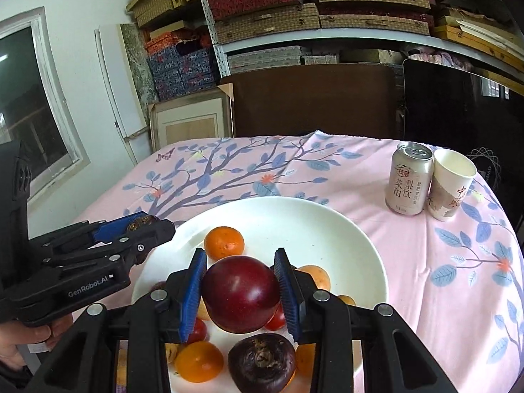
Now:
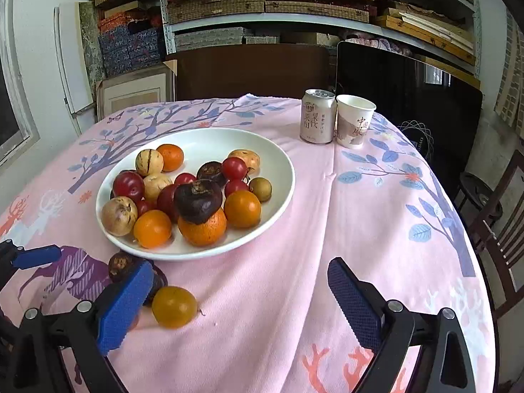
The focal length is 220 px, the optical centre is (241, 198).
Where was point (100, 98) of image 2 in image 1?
[154, 122]
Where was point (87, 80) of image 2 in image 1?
[139, 103]
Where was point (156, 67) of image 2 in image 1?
[211, 91]
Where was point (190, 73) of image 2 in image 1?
[248, 97]
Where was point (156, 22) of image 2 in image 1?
[206, 42]
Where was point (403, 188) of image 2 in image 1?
[494, 287]
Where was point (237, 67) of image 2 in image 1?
[298, 91]
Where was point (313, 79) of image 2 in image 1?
[380, 104]
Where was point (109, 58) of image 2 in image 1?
[160, 81]
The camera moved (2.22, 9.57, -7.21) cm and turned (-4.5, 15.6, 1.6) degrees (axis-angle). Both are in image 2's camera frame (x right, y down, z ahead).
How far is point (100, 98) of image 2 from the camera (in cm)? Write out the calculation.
Match in image 1: (154, 122)
Lens distortion: too large to triangulate
Depth by eye ≈ 117.0 cm
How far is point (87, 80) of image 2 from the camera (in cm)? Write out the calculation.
Match in image 1: (139, 103)
Lens distortion: too large to triangulate
Depth by eye ≈ 108.6 cm
